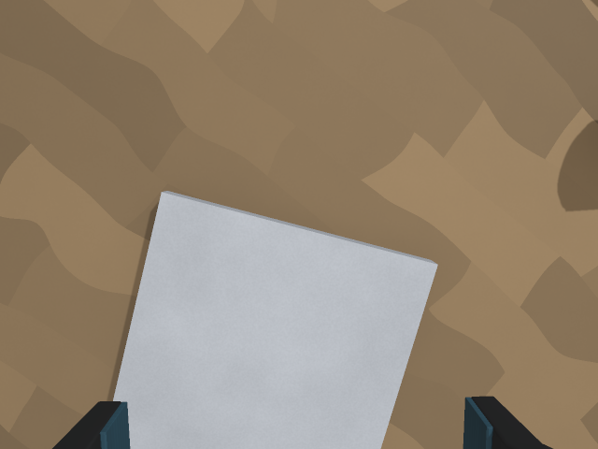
Still short of the tile after the jaws advance 4 inches straight ahead? no
need to line up on pixel <398, 75>, how much each way
Use inches. A rough figure will do. Don't use digits. one inch right, then four inches up
Euclidean distance, fingertips → pixel <241, 160>, in inches? A rough figure will do. Don't use digits. four inches
Which direction along the image's vertical axis must the gripper shift to point at the tile? up
